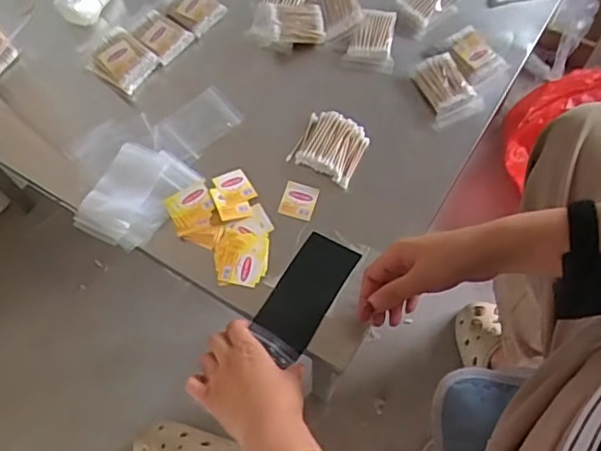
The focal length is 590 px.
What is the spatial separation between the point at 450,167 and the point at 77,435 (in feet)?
2.57

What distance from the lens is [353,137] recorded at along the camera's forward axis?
0.69 metres

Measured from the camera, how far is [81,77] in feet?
2.72

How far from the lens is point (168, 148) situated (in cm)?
72.0

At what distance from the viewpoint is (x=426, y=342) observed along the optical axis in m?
1.02

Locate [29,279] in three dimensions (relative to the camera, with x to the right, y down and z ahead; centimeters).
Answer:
(-50.8, 10.1, 110.7)

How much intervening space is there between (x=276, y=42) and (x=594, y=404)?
1.786 feet

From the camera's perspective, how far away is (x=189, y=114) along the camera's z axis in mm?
730

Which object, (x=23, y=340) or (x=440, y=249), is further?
(x=23, y=340)

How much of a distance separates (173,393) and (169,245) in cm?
46.5

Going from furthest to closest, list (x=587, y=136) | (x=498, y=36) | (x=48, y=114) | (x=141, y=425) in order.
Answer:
(x=141, y=425) → (x=48, y=114) → (x=498, y=36) → (x=587, y=136)

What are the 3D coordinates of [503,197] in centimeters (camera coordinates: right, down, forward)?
(39.2, -5.3, 113.9)

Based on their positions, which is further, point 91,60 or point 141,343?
point 141,343

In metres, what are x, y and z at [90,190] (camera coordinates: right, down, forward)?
(-0.245, -0.041, 0.690)

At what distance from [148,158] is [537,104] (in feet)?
2.48

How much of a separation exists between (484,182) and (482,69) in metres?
0.41

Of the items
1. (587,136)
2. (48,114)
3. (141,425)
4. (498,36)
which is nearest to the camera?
(587,136)

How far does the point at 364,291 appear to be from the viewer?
0.57m

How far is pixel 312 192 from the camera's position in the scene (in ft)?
2.26

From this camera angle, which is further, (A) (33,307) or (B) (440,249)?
(A) (33,307)

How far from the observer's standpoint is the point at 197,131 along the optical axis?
0.72 m

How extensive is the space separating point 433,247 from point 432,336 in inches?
21.24

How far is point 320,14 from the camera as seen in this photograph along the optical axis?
2.459 ft
